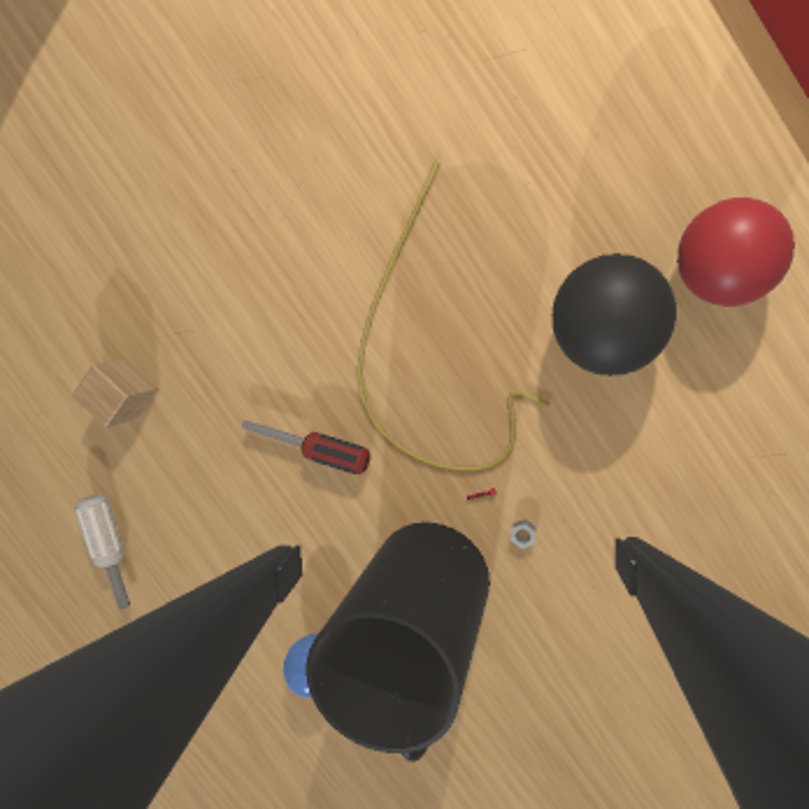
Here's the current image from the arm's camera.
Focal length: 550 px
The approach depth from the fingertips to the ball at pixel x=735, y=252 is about 12.7cm.
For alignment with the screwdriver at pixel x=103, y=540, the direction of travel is left.
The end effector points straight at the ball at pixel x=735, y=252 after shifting 13.0cm to the right and 10.2cm up.
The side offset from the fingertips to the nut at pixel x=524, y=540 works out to 3.5cm to the right.
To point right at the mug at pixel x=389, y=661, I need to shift 5.5cm to the left and 15.3cm down.
